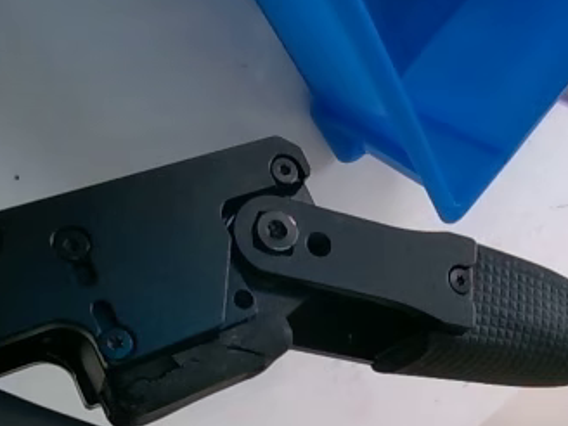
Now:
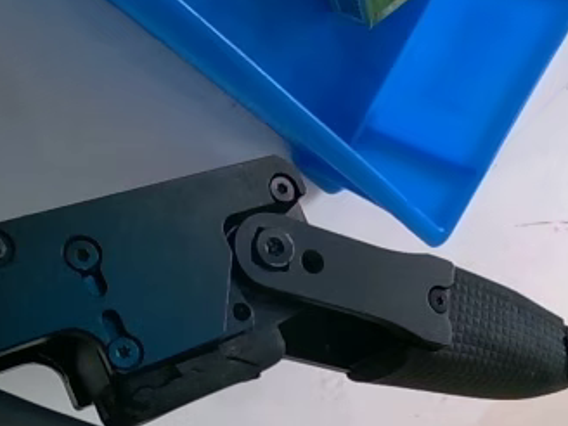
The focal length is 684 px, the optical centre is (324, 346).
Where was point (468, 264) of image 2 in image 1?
[493, 241]
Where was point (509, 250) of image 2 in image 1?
[542, 233]
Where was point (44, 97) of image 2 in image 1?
[40, 54]
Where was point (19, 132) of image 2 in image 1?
[14, 90]
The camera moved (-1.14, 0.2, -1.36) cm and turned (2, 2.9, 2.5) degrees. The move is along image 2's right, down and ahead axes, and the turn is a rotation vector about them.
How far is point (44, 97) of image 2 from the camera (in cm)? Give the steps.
Match in image 1: (40, 54)
Lens distortion: small
With the camera's turn undone = (40, 54) rotated by (-2, -2.9, -2.5) degrees = (-9, 89)
Parallax in x = -9 - 44 = -53 px
Pixels from centre = -9 - 324 = -333 px
Depth = (focal length * move right - pixels from centre * move ahead) / parallax = (684 * (-1.14) - (-333) * (-1.36)) / (-53) = (-779.76 - 452.88) / (-53) = -1232.64 / (-53) = 23.3 cm
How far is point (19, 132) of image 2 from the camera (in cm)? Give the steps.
Match in image 1: (14, 90)
Lens distortion: small
With the camera's turn undone = (14, 90) rotated by (-2, -2.9, -2.5) degrees = (-35, 125)
Parallax in x = -35 - 19 = -54 px
Pixels from centre = -35 - 324 = -359 px
Depth = (focal length * move right - pixels from centre * move ahead) / parallax = (684 * (-1.14) - (-359) * (-1.36)) / (-54) = (-779.76 - 488.24) / (-54) = -1268 / (-54) = 23.5 cm
